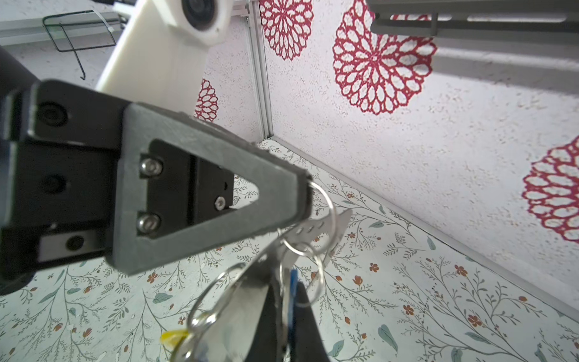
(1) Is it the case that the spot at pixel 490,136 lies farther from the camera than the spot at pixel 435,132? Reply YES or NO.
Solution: NO
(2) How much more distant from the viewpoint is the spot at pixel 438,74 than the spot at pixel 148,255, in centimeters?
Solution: 26.7 cm
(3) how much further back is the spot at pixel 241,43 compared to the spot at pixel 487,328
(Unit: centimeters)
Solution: 30.0 cm
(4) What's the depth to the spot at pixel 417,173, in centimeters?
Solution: 45.5 cm
